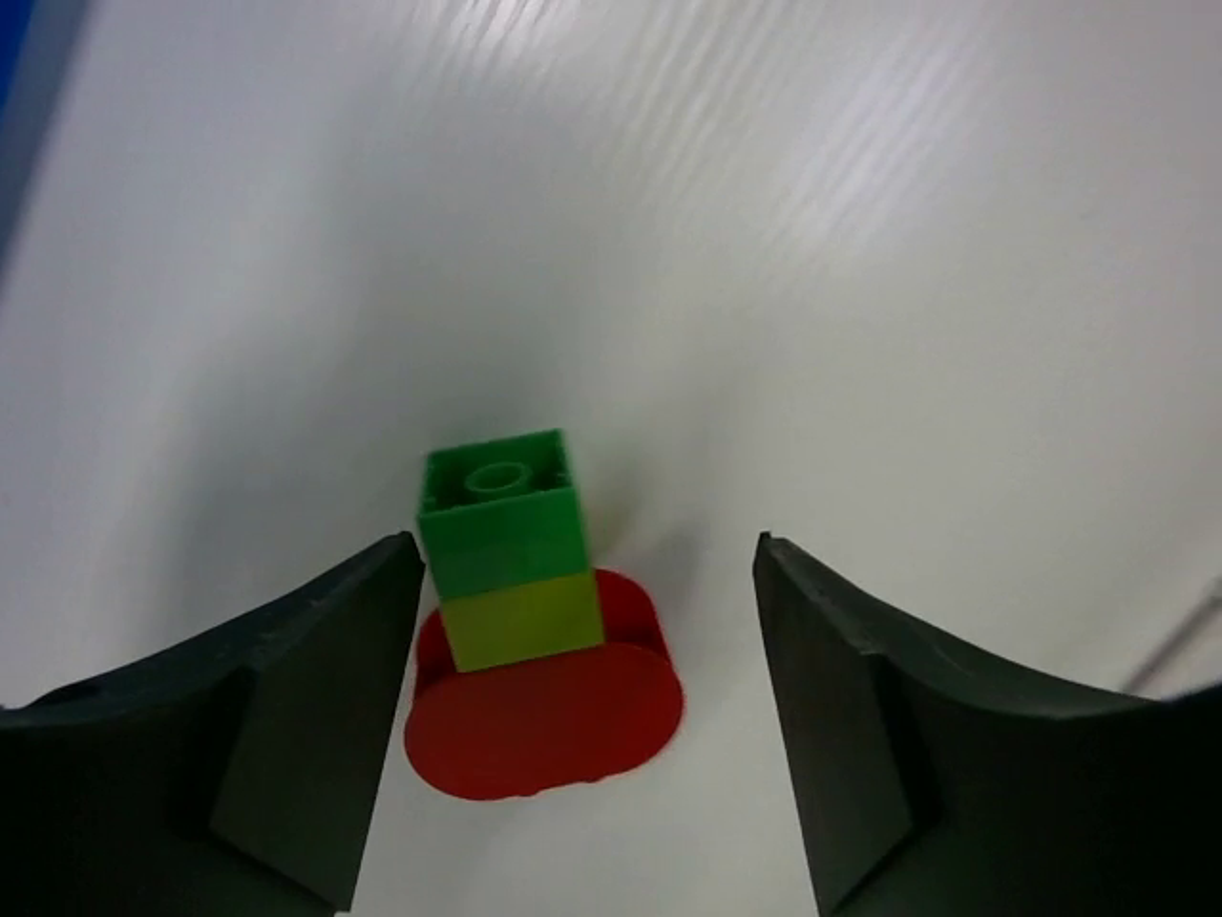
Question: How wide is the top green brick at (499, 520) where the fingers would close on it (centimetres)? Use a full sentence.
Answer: To fit around the top green brick at (499, 520), the fingers should spread 3.0 centimetres.

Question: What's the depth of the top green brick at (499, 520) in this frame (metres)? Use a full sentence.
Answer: The distance between the lens and the top green brick at (499, 520) is 0.141 metres.

